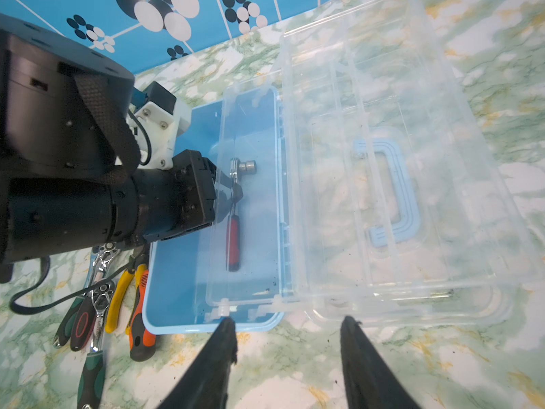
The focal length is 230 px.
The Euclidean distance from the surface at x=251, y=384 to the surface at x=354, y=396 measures 0.214m.
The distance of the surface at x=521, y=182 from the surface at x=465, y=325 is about 0.149m.
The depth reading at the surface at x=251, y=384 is 0.248m.
